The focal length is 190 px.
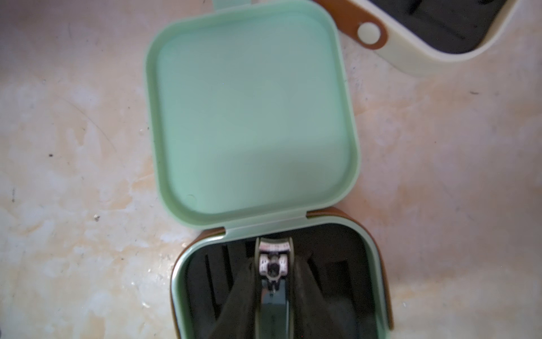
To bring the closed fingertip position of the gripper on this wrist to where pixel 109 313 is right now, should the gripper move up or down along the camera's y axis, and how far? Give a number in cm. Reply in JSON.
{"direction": "down", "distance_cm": 3.5}

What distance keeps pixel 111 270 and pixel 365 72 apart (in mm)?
194

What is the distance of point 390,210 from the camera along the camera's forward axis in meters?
0.118

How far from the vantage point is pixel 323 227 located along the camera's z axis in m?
0.108

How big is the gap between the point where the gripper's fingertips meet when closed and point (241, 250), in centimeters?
2.3

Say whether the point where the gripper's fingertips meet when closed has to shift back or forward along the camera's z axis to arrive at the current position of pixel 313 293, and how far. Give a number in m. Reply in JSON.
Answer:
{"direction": "back", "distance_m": 0.024}

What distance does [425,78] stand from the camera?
0.116m

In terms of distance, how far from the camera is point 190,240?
0.388 feet

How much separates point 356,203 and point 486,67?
0.365ft

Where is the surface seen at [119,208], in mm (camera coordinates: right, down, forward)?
(-95, 24, 118)

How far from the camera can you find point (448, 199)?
11.7 cm

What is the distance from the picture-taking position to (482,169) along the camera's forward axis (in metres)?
0.117

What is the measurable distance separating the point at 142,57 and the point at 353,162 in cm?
14.4

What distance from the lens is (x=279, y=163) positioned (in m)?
0.117

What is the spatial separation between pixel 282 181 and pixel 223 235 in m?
0.044

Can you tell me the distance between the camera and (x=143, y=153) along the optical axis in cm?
11.8

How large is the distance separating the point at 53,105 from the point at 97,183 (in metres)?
0.052

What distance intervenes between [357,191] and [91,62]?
0.181 meters

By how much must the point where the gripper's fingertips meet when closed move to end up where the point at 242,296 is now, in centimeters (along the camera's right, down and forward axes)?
(-1.1, -0.7, -2.6)

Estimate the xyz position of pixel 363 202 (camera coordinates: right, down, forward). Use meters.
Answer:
(0.057, 0.020, 0.118)

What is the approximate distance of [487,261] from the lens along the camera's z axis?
0.118m

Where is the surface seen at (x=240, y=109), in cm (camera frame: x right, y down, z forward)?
(-1.9, -3.3, 11.7)
